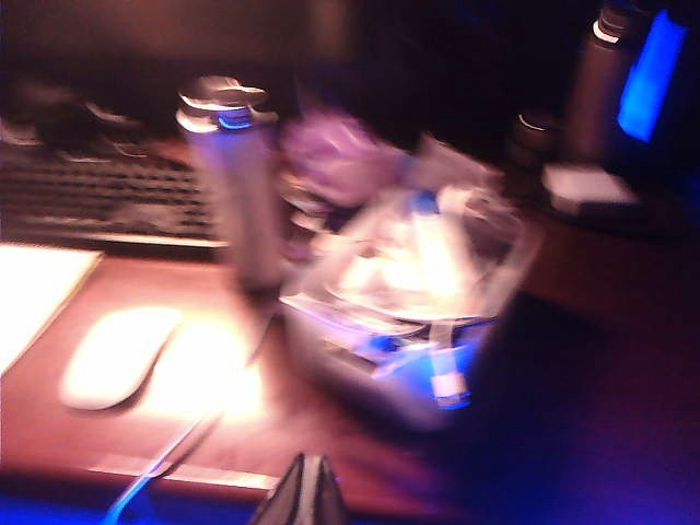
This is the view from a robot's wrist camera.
Question: What's farther from the viewpoint: point (223, 292) or point (404, 345)?
Answer: Point (223, 292).

Question: From where this photo was taken, how far away is the frosted milky plastic box at (328, 343)? Report lengths in centimetres.
Answer: Roughly 39.0 centimeters.

Question: Checking: how far is point (67, 304) from my camera right now? Report lengths in centimetres.
Answer: Roughly 51.2 centimeters.

Question: Find the distance between point (475, 174) and the camera. Report lengths in centimetres.
Answer: Roughly 47.9 centimeters.

Question: Looking at this photo, what's the depth of point (39, 116)? Report lengths in centimetres.
Answer: Roughly 70.7 centimeters.

